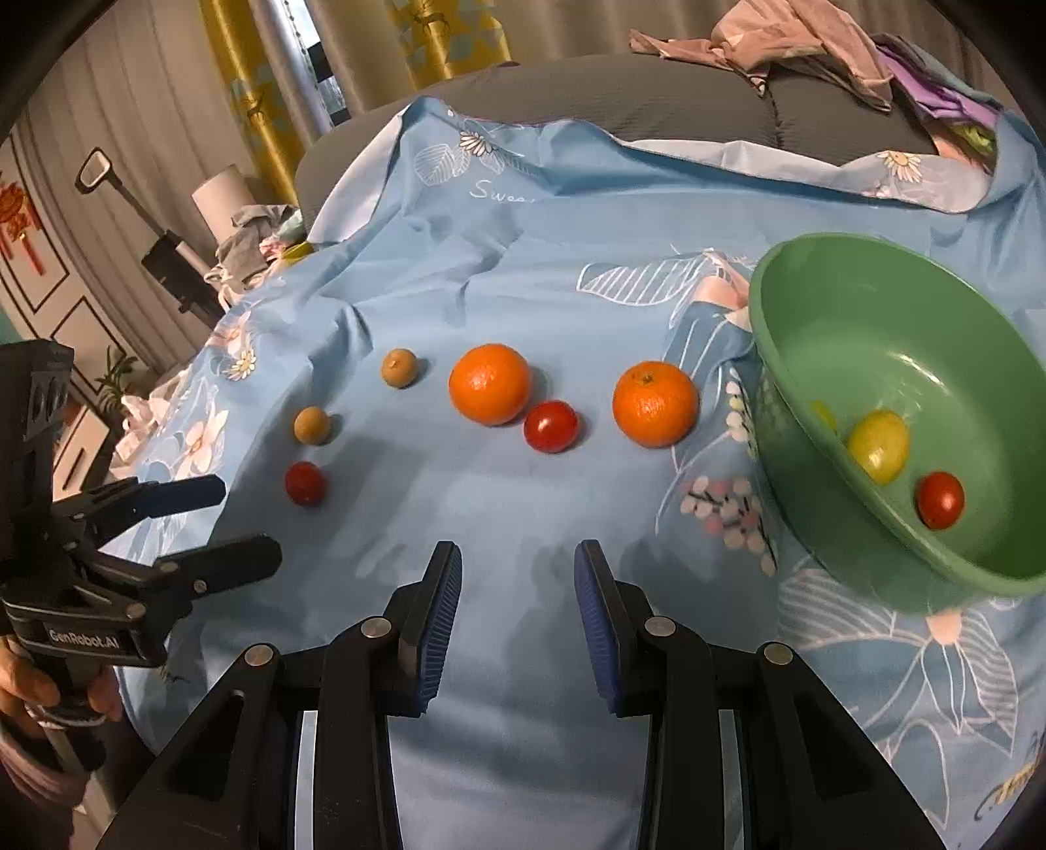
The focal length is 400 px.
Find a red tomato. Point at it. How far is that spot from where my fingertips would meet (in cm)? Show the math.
Where the fingertips would meet: at (524, 559), depth ≈ 12.9 cm
Red tomato: at (550, 426), depth ≈ 19.4 cm
Forward = object depth - fingertip depth = 19.4 - 12.9 = 6.5 cm
Right of the fingertips ≈ 1.3 cm
Down from the fingertips ≈ -4.7 cm
Distance = √(forward² + right² + down²) = √(6.5² + 1.3² + (-4.7)²) = 8.1 cm
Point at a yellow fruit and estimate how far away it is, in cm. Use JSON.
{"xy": [401, 364], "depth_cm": 25.7}
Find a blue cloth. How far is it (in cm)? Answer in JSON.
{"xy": [568, 246], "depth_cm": 32.8}
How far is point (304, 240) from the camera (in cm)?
62.2
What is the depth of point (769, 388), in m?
0.126
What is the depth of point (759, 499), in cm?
13.0
